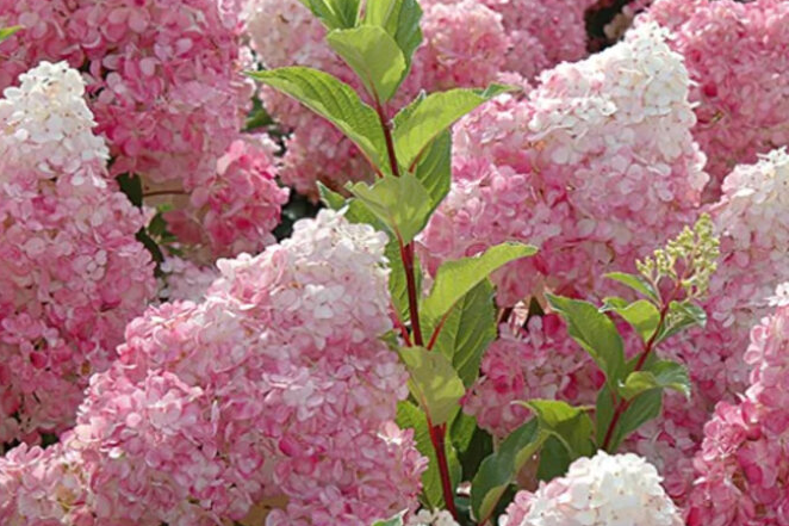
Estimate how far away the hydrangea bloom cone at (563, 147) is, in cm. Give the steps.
Opposite edges: (424, 261), (693, 109)
Actual size ≈ 21.6 cm
Size in the image = √((693 - 424)² + (261 - 109)²) = 309 px
Focal length ≈ 3560 px
Distance = focal length · actual size / size in the image = 3560 · 21.6 / 309 = 248.9 cm
